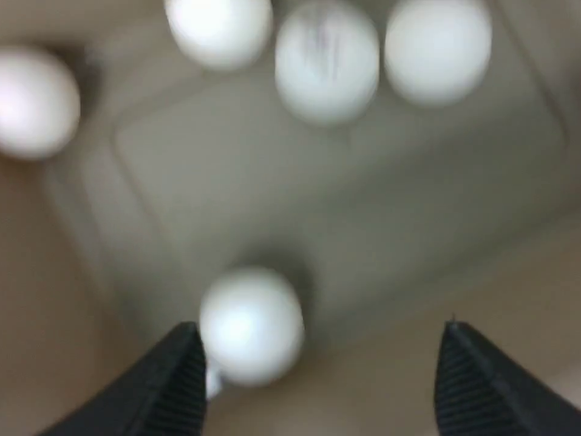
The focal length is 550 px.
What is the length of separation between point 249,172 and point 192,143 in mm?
26

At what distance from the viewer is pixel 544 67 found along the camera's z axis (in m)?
0.228

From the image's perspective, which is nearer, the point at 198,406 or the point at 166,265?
the point at 198,406

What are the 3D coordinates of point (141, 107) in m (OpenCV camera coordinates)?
(-0.059, -0.044, 0.222)

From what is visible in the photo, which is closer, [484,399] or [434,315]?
[484,399]

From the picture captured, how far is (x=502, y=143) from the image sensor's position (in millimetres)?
225

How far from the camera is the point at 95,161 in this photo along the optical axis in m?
0.221

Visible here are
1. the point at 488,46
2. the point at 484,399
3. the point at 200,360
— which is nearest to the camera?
the point at 484,399

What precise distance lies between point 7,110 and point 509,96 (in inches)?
7.50

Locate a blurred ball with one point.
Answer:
[252,323]

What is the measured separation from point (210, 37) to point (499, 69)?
0.394 ft

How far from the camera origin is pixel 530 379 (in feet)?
0.292

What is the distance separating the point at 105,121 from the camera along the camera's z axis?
22.1 centimetres

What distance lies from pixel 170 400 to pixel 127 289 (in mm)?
131

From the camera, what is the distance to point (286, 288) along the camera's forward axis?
20.9 centimetres

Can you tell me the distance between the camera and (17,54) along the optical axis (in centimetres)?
19.5

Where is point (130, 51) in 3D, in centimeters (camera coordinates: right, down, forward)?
(-6.4, -6.6, 22.3)

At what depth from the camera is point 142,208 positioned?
8.74 inches
